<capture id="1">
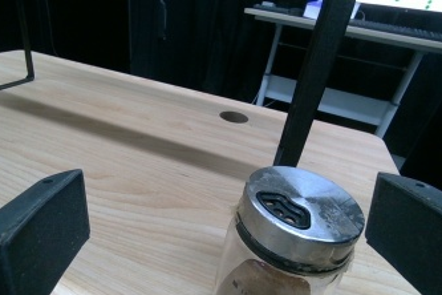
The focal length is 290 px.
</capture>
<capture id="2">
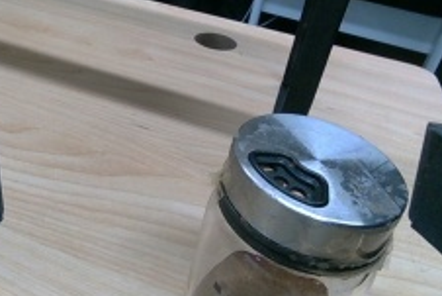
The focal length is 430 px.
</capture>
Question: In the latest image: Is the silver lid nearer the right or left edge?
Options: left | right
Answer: right

